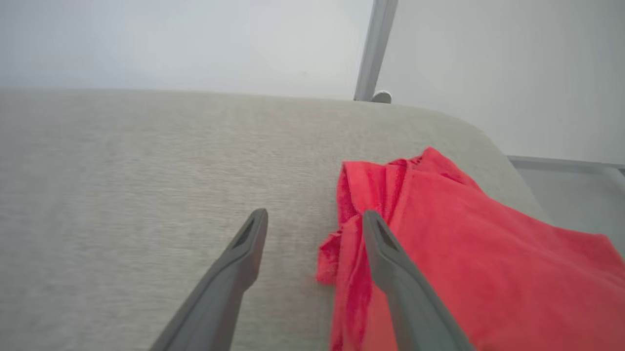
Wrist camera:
What's farther from the viewpoint: the spot at (233, 82) or the garment at (468, 263)? Answer in a sentence.
Comparing how far the spot at (233, 82) and the garment at (468, 263) are from the camera, the farther is the spot at (233, 82).
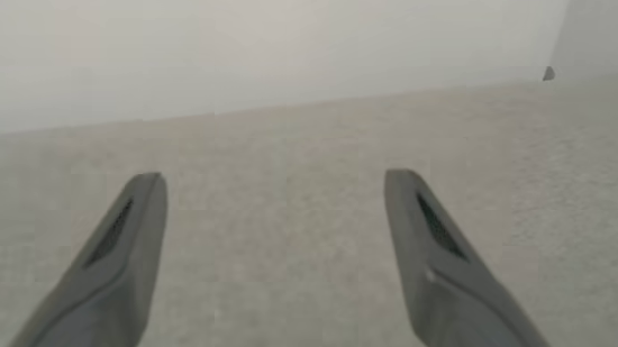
What's farther from the viewpoint: the spot at (371, 127) or the spot at (274, 195)? Answer in a sentence.
Comparing how far the spot at (371, 127) and the spot at (274, 195) are from the camera, the farther is the spot at (371, 127).
